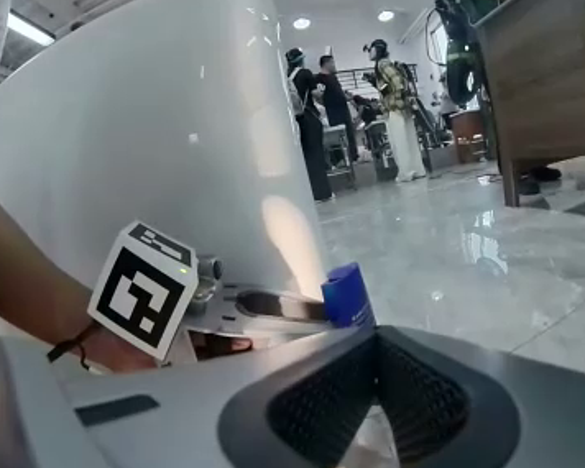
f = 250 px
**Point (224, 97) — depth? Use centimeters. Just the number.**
26.8

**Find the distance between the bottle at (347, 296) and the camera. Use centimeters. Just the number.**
23.4

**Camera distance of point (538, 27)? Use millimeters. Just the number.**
333

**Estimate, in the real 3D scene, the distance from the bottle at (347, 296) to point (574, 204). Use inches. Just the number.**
37.8

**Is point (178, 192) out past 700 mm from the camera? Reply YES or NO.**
NO

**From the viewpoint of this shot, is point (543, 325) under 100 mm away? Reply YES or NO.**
NO

